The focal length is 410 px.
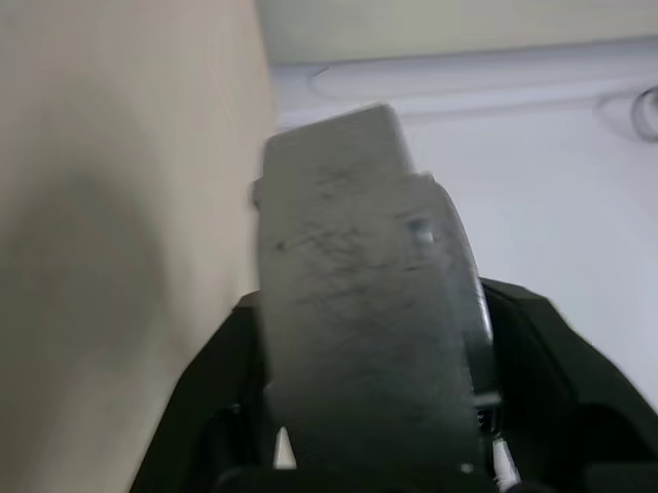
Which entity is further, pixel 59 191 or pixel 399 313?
pixel 59 191

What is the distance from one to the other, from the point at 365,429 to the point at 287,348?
1.8cm

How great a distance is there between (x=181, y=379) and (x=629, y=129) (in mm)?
1007

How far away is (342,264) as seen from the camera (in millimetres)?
69

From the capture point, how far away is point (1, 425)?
0.09 m

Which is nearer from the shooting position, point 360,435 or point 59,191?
point 360,435

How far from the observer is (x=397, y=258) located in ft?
0.23

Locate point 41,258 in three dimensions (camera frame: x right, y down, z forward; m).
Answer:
(-0.073, 0.003, 0.101)

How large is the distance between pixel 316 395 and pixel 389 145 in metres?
0.05

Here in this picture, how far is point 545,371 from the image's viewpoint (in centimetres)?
6.5

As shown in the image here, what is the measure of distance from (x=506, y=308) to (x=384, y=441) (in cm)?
3.4

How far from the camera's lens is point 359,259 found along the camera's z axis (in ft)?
0.23

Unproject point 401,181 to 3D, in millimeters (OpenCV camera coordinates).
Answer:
(14, -13, 79)

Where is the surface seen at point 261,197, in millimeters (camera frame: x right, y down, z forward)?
(-14, -10, 82)

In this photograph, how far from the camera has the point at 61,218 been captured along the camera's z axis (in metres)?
0.11

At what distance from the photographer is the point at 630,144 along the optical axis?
798 mm

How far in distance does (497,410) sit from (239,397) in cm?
4.2

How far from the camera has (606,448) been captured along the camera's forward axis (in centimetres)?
6.4

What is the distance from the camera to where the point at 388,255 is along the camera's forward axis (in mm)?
69

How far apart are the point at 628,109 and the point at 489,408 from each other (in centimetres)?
101.4

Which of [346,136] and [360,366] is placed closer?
[360,366]
